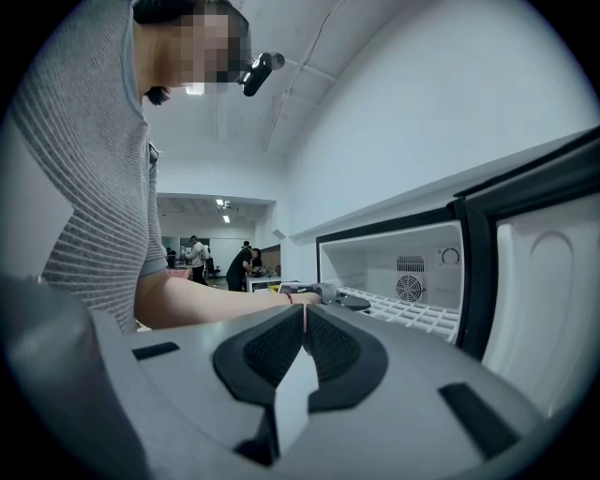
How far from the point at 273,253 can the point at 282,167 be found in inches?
69.23

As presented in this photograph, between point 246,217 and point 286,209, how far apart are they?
2330mm

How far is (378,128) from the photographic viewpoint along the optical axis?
0.754 meters

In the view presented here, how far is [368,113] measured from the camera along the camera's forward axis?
0.797 m

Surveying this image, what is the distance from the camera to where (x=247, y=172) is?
2.038 meters

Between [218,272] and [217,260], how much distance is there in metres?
0.371

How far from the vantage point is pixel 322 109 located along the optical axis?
1347 mm

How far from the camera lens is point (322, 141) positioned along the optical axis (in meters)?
1.368

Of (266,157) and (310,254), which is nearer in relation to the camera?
(310,254)

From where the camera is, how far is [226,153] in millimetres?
1916

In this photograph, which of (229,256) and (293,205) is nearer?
(293,205)

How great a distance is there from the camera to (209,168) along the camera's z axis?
1.789 metres

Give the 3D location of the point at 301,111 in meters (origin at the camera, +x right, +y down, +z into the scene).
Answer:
(-0.038, -1.638, 1.526)

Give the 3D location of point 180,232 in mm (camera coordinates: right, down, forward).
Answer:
(-3774, -111, 3557)

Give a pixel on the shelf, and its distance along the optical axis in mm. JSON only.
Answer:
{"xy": [403, 309], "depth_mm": 234}

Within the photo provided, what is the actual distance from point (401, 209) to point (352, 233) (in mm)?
645

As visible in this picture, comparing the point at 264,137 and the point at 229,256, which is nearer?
the point at 264,137

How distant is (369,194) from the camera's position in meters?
0.869
